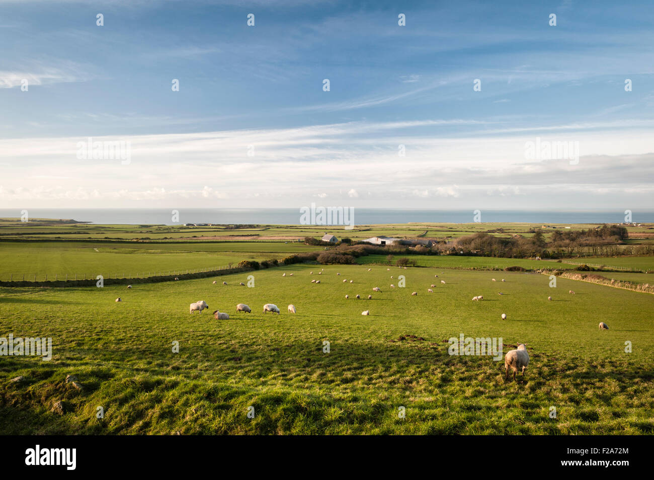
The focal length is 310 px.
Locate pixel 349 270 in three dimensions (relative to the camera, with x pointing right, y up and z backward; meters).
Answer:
(4.70, -6.50, -65.00)

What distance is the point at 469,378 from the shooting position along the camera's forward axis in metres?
12.4

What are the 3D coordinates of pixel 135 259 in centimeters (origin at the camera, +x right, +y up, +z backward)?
(-4250, -440, -6856)

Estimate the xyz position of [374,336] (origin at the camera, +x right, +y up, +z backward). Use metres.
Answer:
(2.87, -5.90, -18.88)

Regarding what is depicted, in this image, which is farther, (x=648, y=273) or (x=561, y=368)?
(x=648, y=273)

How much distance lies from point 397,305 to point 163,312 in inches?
857

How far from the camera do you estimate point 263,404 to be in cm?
930

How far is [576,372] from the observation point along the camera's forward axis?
42.3 ft

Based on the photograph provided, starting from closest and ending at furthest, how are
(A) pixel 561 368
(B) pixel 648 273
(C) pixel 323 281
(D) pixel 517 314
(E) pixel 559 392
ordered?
1. (E) pixel 559 392
2. (A) pixel 561 368
3. (D) pixel 517 314
4. (C) pixel 323 281
5. (B) pixel 648 273

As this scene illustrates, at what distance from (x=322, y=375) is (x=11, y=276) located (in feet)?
163

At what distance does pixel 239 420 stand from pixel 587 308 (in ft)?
117

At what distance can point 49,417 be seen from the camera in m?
9.41

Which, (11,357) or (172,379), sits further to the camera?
(11,357)

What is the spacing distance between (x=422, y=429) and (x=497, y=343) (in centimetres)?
1147

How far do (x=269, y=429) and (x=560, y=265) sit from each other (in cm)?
8629

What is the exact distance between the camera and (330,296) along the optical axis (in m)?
37.2

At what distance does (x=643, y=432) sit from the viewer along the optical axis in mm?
8117

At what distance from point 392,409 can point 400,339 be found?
29.7 feet

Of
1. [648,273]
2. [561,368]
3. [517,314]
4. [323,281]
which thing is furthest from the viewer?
[648,273]

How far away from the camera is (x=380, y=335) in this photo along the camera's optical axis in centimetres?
1928

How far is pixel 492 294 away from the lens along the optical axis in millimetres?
39438

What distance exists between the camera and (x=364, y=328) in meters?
21.4

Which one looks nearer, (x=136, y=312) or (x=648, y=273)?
(x=136, y=312)
